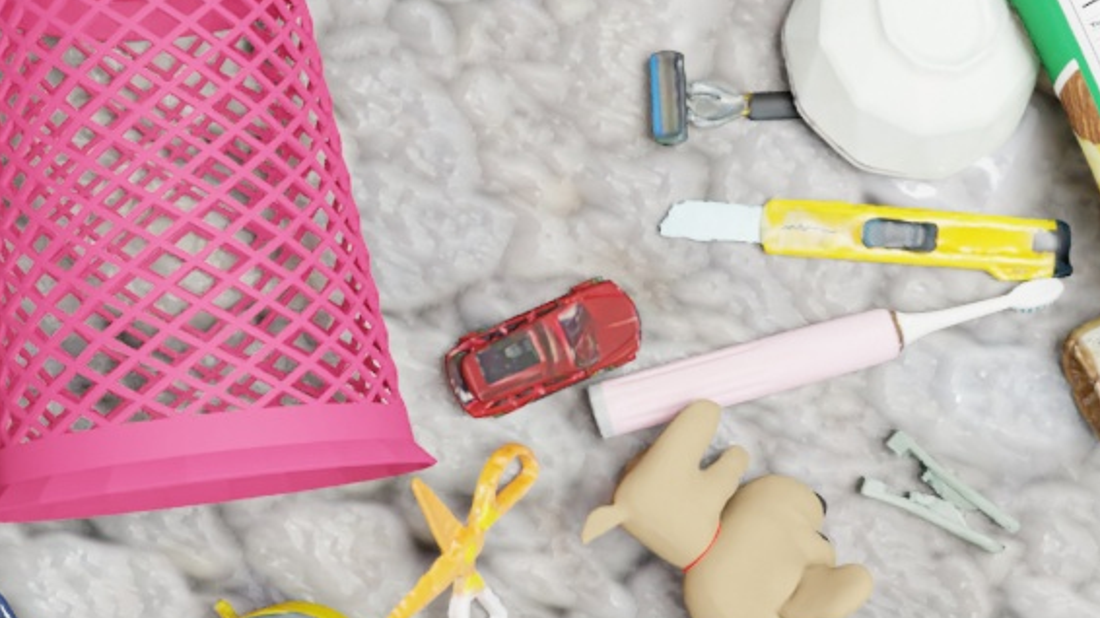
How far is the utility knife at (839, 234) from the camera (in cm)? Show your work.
Edges: (663, 219), (1070, 253)
Real span parallel to the image plane ≈ 18.7 cm
Apparent span = √((1070 − 663)² + (253 − 219)²) = 408 px
Focal length ≈ 1780 px
Distance = focal length × real span / apparent span = 1780 × 18.7 / 408 = 81.6 cm
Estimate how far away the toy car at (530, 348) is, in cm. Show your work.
Edges: (450, 387), (636, 307)
Real span parallel to the image plane ≈ 9.1 cm
Apparent span = √((636 − 450)² + (387 − 307)²) = 202 px
Distance = focal length × real span / apparent span = 1780 × 9.1 / 202 = 80.2 cm
